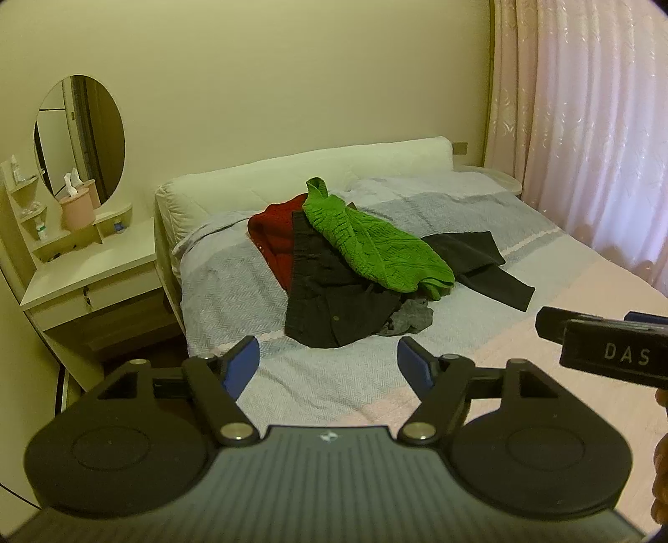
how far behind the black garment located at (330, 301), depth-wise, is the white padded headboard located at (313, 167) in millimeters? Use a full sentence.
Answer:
How much farther the white padded headboard located at (313, 167) is than the black garment located at (330, 301) from the camera: 504 mm.
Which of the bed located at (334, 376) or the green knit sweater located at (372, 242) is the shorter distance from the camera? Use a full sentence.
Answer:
Looking at the bed located at (334, 376) and the green knit sweater located at (372, 242), what sits nearer the lens is the bed.
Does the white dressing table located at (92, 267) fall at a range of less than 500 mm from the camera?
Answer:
nope
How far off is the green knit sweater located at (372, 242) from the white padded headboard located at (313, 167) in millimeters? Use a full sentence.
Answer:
From the white padded headboard located at (313, 167) to the green knit sweater located at (372, 242) it is 614 mm.
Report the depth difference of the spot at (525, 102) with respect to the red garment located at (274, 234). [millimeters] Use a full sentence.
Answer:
The front-to-back separation from the red garment located at (274, 234) back to the spot at (525, 102) is 610 mm.
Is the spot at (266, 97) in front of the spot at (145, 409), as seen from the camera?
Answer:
nope
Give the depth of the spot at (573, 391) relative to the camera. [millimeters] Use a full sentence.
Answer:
In camera coordinates, the spot at (573, 391) has a depth of 539 mm.
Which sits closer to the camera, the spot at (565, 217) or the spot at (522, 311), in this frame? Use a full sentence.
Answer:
In this photo, of the spot at (565, 217) and the spot at (522, 311), the one closer to the camera is the spot at (522, 311).
